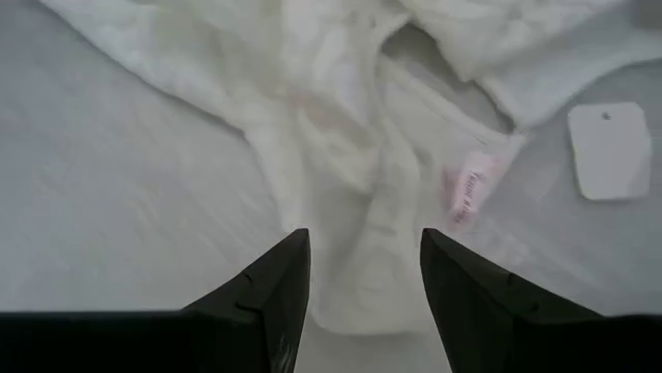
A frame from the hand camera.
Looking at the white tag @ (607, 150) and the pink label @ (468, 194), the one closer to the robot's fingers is the pink label.
